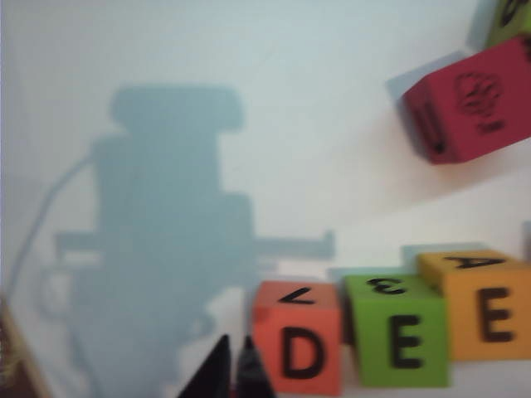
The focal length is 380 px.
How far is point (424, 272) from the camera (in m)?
0.24
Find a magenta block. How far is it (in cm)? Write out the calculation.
Position in the image: (469, 103)
Opposite edges: (459, 61), (497, 148)
Apparent size = sqrt((497 - 459)^2 + (148 - 61)^2) = 95 px
Physical size ≈ 4.9 cm
Depth = focal length * physical size / apparent size = 380 * 4.9 / 95 = 19.6 cm
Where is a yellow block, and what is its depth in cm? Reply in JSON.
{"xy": [485, 308], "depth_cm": 20.4}
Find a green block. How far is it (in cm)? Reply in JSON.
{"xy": [398, 340], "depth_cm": 21.0}
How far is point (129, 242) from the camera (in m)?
0.27
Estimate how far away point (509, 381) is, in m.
0.25
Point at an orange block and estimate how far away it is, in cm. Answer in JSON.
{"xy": [300, 349], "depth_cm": 21.4}
